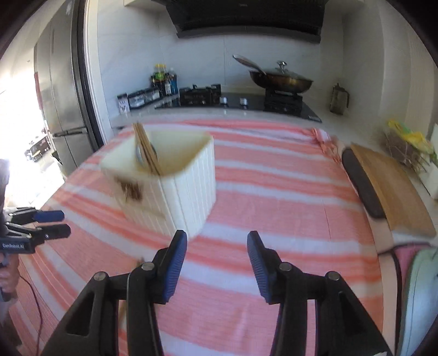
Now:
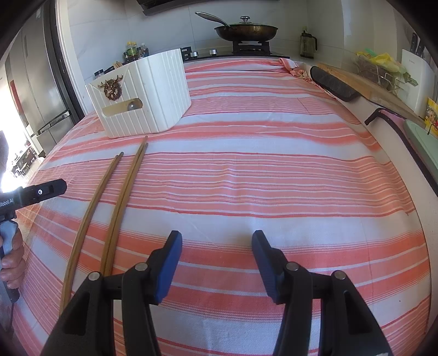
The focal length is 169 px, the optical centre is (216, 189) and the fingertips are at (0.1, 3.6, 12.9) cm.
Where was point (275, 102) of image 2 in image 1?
[301, 216]
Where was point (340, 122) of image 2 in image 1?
[356, 252]
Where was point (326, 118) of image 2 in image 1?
[344, 246]
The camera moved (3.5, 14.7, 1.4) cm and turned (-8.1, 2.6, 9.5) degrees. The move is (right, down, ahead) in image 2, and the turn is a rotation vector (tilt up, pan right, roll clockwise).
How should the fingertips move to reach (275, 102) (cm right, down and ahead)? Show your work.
In image 1: (301, 216)
Lens distortion: too large to triangulate
Depth by eye ≈ 27.1 cm
Right of the camera ≈ 11.1 cm
Down from the camera ≈ -16.2 cm
From the fingertips = (right, down, depth) − fingertips = (11.1, -16.2, 27.1) − (0.1, 3.6, 12.9) = (11.0, -19.8, 14.2) cm
Between the fingers? no
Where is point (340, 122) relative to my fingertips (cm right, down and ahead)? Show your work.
In image 1: (356, 252)
Lens distortion: too large to triangulate
Depth by eye ≈ 20.2 cm
Right of the camera ≈ 20.3 cm
Down from the camera ≈ -10.8 cm
From the fingertips = (right, down, depth) − fingertips = (20.3, -10.8, 20.2) − (0.1, 3.6, 12.9) = (20.2, -14.4, 7.3) cm
Between the fingers? no
